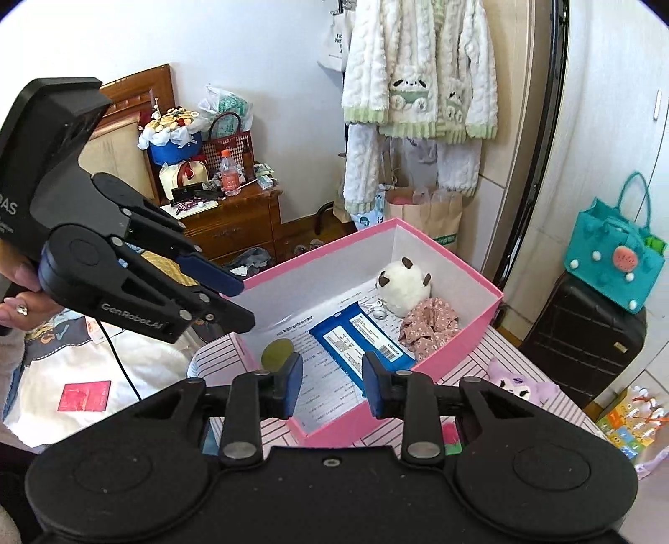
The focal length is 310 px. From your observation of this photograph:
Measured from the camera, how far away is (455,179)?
1128mm

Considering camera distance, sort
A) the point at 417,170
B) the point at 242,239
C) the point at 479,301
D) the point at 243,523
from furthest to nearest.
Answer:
the point at 417,170
the point at 242,239
the point at 479,301
the point at 243,523

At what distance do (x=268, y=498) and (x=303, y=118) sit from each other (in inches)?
60.23

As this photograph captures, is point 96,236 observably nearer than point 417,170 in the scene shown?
Yes

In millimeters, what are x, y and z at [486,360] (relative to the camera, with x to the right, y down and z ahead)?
(221, 98, 400)

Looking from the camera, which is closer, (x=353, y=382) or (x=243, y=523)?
(x=243, y=523)

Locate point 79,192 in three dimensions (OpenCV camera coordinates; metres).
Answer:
(-0.149, -0.059, 0.133)

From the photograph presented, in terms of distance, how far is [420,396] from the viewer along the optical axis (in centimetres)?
8.2

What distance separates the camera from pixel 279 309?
16.88 inches

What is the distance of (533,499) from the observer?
0.118ft

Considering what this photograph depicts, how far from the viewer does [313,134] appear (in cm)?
138.1

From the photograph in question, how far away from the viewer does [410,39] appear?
659mm

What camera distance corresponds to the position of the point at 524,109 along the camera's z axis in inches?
31.81

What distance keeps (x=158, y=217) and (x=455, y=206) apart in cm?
117.0

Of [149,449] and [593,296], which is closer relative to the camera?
[149,449]

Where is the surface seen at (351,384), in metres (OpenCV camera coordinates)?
(0.026, 0.116, 0.380)

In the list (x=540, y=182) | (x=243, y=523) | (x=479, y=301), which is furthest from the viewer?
(x=540, y=182)

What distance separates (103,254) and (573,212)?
3.689 feet

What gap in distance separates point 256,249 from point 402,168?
0.876m

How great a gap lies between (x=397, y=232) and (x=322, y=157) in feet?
3.868

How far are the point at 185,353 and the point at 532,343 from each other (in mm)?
1037

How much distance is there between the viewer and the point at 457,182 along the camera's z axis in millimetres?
1132

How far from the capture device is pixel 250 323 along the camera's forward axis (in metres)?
0.209
